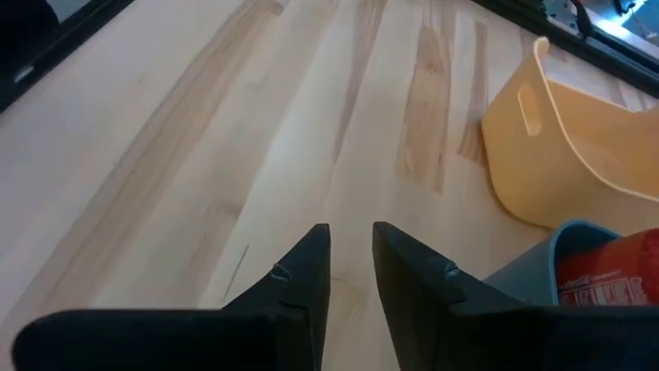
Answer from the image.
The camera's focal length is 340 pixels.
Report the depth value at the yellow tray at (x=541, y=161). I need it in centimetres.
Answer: about 22.2 cm
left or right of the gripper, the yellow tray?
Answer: right
